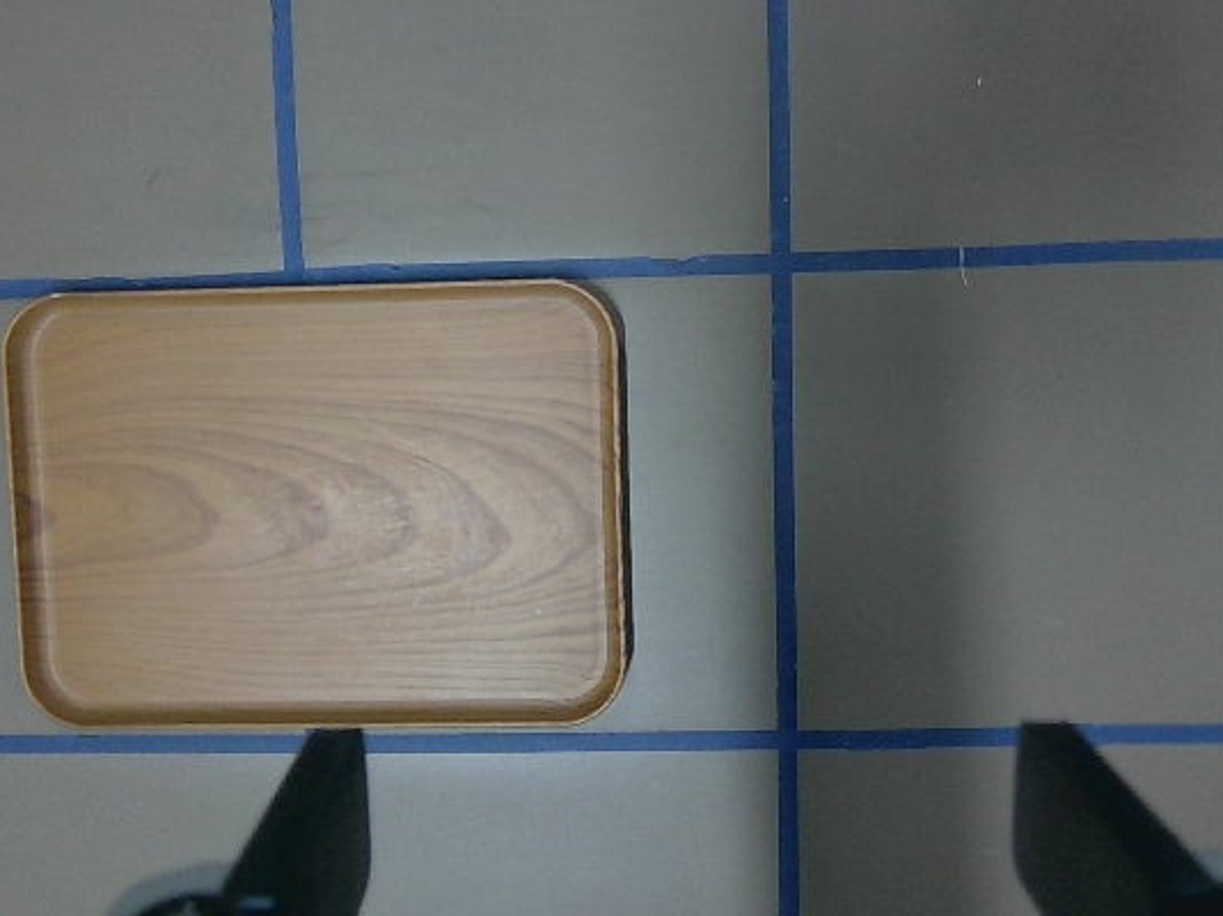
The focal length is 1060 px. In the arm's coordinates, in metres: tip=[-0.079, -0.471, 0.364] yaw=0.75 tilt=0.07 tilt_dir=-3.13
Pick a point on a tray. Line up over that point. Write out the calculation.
Tray: at (310, 507)
Where the gripper would land: (668, 443)
Offset right in the picture ≈ -0.181 m
Offset up in the picture ≈ -0.030 m
Picture right, in the arm's axes = (cos(yaw), sin(yaw)) = (cos(0.75), sin(0.75)) = (0.732, 0.682)
Picture up, in the arm's axes = (-sin(yaw), cos(yaw)) = (-0.682, 0.732)
Move = offset right × picture right + offset up × picture up = -0.181 × (0.732, 0.682) + (-0.030) × (-0.682, 0.732) = (-0.112, -0.145) m
Goal = tip + move = (-0.079, -0.471) + (-0.112, -0.145) = (-0.191, -0.616) m
Distance to move = √((-0.112)² + (-0.145)²) = 0.183 m
Lined up to begin with (within 0.02 m)? 0.183 ≥ 0.02, so no
